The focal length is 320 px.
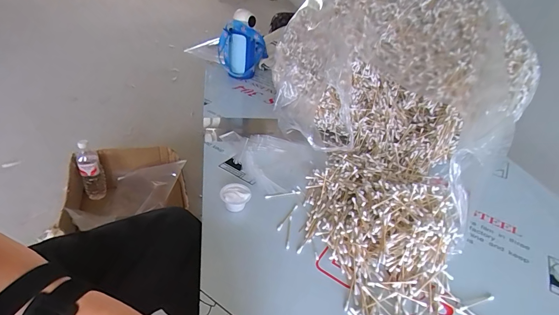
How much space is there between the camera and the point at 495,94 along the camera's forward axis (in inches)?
23.73

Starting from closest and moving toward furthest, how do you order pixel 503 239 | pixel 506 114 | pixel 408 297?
1. pixel 408 297
2. pixel 506 114
3. pixel 503 239

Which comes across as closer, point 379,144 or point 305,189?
point 305,189

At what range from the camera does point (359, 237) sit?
50.3 cm

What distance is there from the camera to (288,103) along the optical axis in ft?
2.62

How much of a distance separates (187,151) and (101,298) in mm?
1395

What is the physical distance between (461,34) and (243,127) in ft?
1.97

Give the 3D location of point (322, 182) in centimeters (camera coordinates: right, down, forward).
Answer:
(8.5, 5.0, 62.2)

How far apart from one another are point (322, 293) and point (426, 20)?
58.7 centimetres

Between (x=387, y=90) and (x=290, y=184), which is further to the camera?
(x=387, y=90)

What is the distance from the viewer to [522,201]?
691 millimetres

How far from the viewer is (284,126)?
740mm

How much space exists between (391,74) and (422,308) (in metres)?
0.47

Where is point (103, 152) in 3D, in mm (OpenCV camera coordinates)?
(-628, -17, 1135)

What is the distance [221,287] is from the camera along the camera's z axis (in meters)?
0.45

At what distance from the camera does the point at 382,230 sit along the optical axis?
0.51 metres

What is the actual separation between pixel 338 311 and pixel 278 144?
1.282 feet

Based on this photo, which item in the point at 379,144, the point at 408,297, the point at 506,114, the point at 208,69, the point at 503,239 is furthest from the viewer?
the point at 208,69

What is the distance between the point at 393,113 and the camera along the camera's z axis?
734 mm

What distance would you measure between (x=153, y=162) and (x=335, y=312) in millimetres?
951

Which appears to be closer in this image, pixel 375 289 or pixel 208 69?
pixel 375 289

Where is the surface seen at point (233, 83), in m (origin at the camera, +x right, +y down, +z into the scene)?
(-0.149, -0.241, 1.041)

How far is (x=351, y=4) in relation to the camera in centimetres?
73.9
